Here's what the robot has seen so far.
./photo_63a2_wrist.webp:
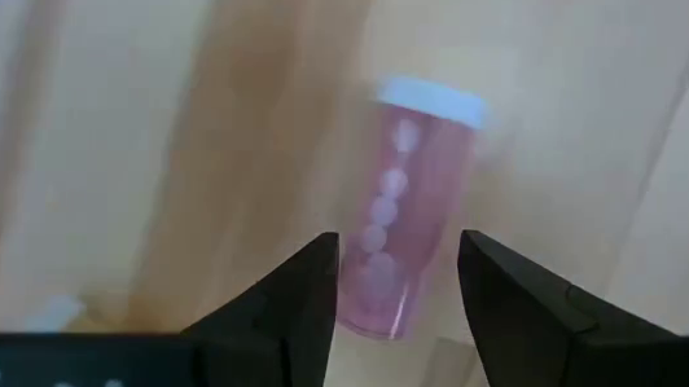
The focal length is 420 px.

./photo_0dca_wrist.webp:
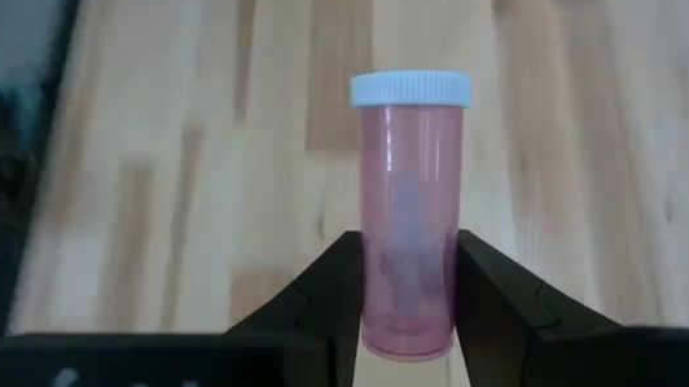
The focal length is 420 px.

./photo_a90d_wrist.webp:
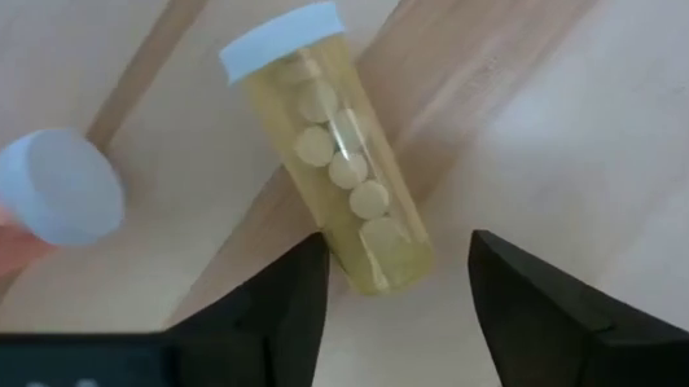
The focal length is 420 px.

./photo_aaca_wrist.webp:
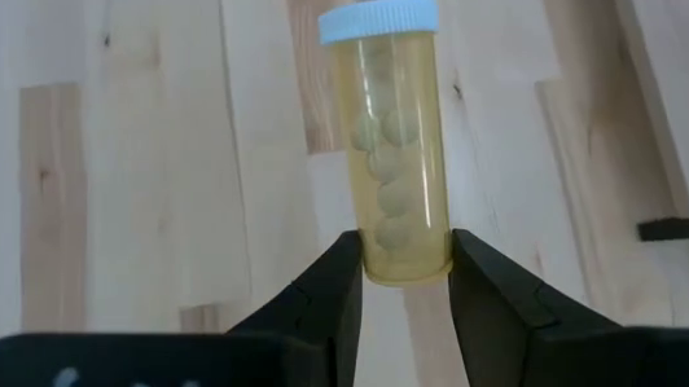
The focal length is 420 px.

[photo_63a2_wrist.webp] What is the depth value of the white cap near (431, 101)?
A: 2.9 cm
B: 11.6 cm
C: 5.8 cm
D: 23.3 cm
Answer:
B: 11.6 cm
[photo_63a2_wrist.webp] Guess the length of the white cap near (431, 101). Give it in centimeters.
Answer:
3.0 cm
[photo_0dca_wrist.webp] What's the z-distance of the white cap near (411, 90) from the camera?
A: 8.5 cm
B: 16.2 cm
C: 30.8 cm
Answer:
A: 8.5 cm
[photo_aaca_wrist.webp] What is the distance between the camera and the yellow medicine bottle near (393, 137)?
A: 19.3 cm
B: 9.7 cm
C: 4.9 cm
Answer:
B: 9.7 cm
